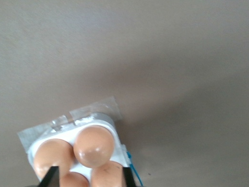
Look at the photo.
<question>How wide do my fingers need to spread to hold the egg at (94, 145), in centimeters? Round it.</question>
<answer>4</answer>
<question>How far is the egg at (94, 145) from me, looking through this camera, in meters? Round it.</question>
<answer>0.18</answer>
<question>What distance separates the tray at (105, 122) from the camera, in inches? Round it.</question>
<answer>8</answer>
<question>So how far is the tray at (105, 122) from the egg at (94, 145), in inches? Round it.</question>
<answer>1</answer>
